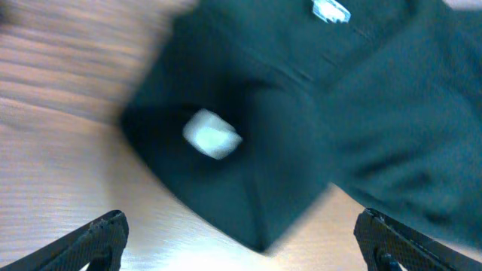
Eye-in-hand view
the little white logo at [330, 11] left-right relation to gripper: right
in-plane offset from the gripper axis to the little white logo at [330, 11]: right 8.9 cm / up 7.7 cm
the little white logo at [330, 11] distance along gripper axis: 20.7 cm
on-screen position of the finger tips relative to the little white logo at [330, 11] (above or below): below
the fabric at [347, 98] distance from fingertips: 19.7 cm
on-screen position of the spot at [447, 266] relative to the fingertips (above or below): below
